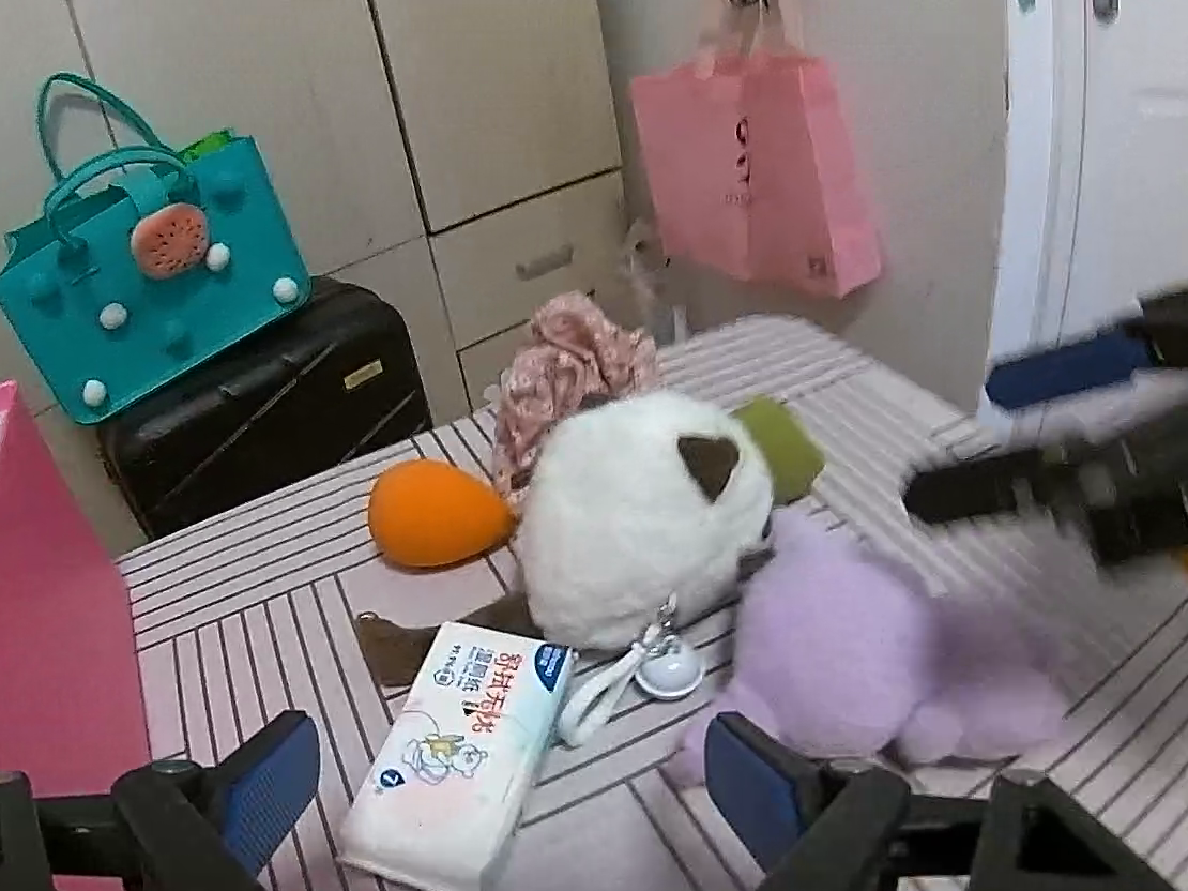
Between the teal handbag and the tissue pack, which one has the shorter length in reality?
the tissue pack
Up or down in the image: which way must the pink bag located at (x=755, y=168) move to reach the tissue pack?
down
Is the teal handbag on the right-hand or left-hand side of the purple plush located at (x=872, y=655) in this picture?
left
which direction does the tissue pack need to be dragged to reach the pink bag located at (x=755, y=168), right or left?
right
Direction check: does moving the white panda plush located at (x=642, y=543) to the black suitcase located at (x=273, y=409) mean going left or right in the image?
left
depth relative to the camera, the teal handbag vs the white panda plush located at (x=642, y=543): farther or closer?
farther
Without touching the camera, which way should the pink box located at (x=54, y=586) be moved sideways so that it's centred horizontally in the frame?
right
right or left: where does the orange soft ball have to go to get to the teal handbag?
left
